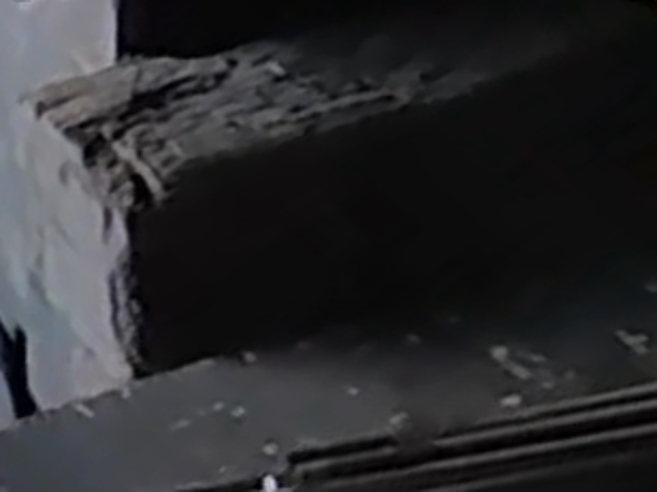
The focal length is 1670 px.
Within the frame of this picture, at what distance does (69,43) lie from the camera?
0.591 m

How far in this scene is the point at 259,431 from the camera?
507mm

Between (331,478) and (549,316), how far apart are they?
141mm

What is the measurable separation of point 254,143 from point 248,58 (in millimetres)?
56

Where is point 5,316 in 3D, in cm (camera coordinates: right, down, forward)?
(-14.7, 3.2, 75.4)

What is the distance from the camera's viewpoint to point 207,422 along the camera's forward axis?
0.507m

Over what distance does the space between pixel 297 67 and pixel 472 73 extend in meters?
0.059

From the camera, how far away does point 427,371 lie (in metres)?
0.546

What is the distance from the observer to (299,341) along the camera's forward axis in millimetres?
547

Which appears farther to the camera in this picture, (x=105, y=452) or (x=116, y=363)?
(x=116, y=363)

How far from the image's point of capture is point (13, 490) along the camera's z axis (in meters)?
0.463

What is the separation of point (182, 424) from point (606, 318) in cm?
16.0

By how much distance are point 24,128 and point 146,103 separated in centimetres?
4.2

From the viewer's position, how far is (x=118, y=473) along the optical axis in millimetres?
477

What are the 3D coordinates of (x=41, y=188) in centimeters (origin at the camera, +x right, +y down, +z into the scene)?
(-9.4, -1.9, 54.8)

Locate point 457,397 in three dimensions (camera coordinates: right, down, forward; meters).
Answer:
(0.040, 0.048, 0.537)

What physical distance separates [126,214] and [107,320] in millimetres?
48

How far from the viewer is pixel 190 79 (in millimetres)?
554

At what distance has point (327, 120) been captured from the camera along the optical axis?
1.781ft
